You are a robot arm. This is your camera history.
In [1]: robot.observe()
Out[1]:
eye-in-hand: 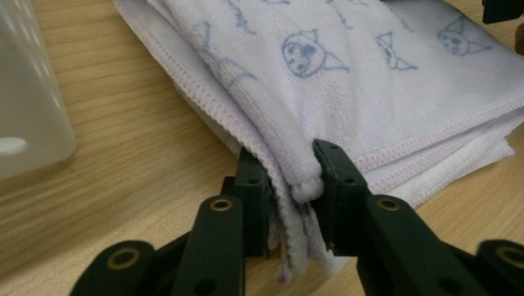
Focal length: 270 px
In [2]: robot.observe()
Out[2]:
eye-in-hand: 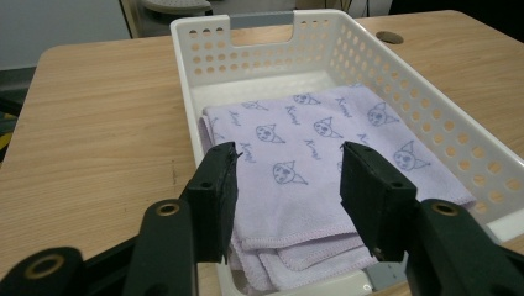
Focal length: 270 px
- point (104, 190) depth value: 23.9 centimeters
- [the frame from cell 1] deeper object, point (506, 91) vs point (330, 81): point (506, 91)
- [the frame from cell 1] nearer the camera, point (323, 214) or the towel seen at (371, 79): point (323, 214)
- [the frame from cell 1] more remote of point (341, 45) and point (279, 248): point (341, 45)
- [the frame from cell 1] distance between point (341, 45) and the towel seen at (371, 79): 2.1 centimeters
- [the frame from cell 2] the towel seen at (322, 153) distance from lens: 24.2 centimeters
